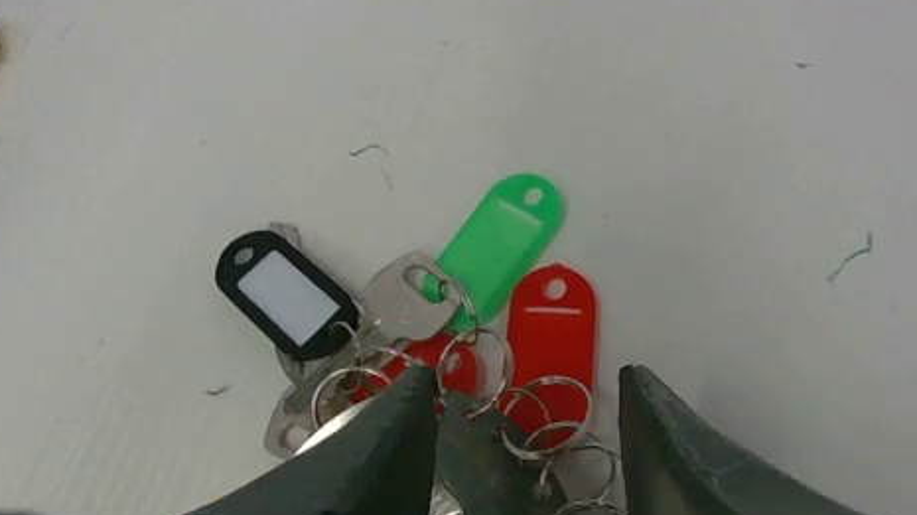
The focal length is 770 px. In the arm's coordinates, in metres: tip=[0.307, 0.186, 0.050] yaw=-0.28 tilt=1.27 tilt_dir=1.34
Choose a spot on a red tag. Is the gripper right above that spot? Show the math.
Red tag: at (553, 320)
Where the gripper would land: (550, 420)
Gap right in the picture ≈ 0.000 m
Gap up in the picture ≈ 0.025 m
Picture right, in the arm's axes = (cos(yaw), sin(yaw)) = (cos(-0.28), sin(-0.28)) = (0.961, -0.276)
Picture up, in the arm's axes = (-sin(yaw), cos(yaw)) = (0.276, 0.961)
Move = gap right × picture right + gap up × picture up = 0.000 × (0.961, -0.276) + 0.025 × (0.276, 0.961) = (0.007, 0.024) m
New position = tip + move = (0.307, 0.186) + (0.007, 0.024) = (0.314, 0.210) m
Length of the move = √(0.007² + 0.024²) = 0.025 m
Lined up (within 0.02 m)? 0.025 ≥ 0.02, so no
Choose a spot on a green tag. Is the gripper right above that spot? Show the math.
Green tag: at (505, 235)
Where the gripper would land: (550, 420)
Gap right in the picture ≈ -0.012 m
Gap up in the picture ≈ 0.050 m
Picture right, in the arm's axes = (cos(yaw), sin(yaw)) = (cos(-0.28), sin(-0.28)) = (0.961, -0.276)
Picture up, in the arm's axes = (-sin(yaw), cos(yaw)) = (0.276, 0.961)
Move = gap right × picture right + gap up × picture up = -0.012 × (0.961, -0.276) + 0.050 × (0.276, 0.961) = (0.002, 0.051) m
New position = tip + move = (0.307, 0.186) + (0.002, 0.051) = (0.309, 0.237) m
Length of the move = √(0.002² + 0.051²) = 0.051 m
Lined up (within 0.02 m)? 0.051 ≥ 0.02, so no
